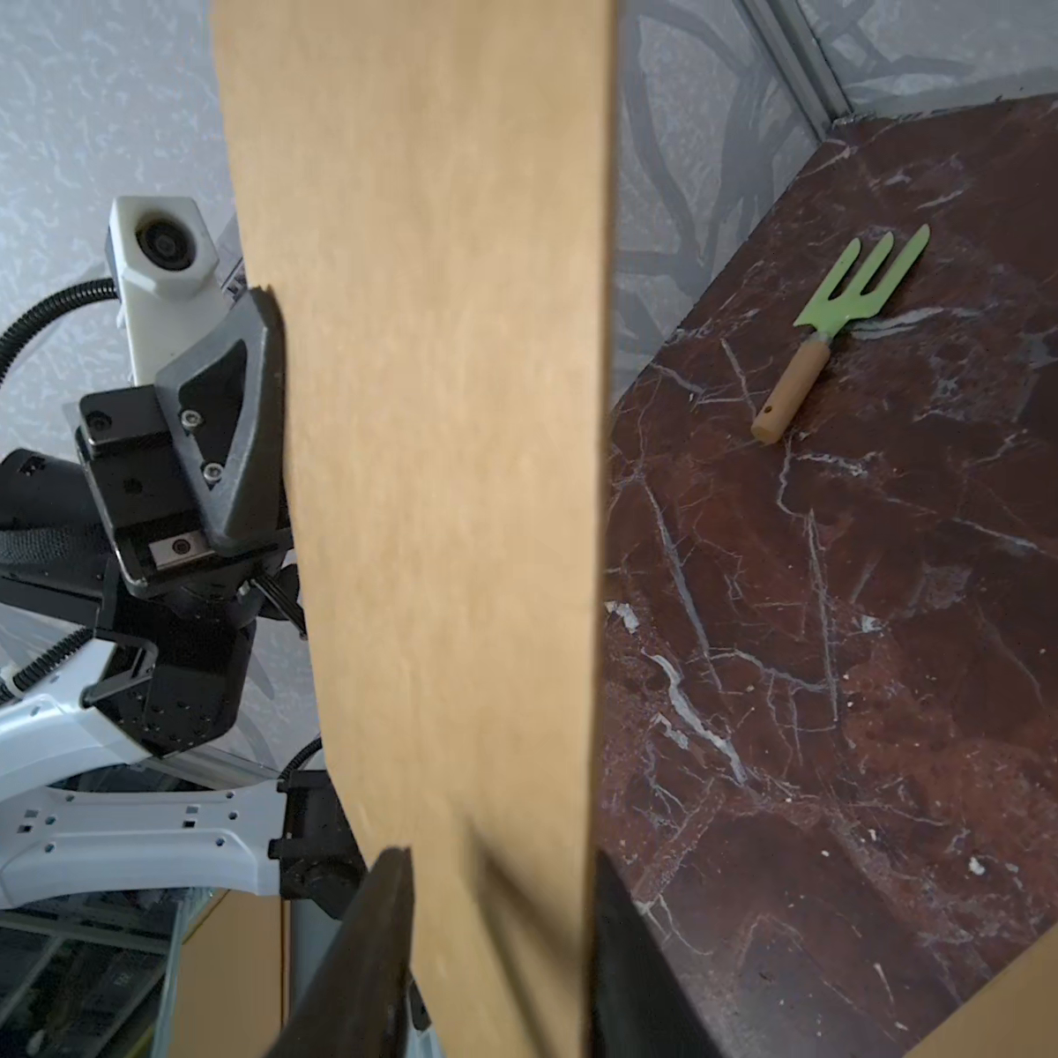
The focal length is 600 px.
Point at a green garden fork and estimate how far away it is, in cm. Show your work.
Pixel: (826, 310)
Edge pixels: (753, 433), (893, 236)
Size in the image = √((893 − 753)² + (433 − 236)²) = 242 px
True size ≈ 19.3 cm
Distance = focal length × true size ÷ size in the image = 600 × 19.3 ÷ 242 = 47.9 cm
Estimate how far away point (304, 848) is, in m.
0.436
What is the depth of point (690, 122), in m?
0.620
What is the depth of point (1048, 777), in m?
0.266
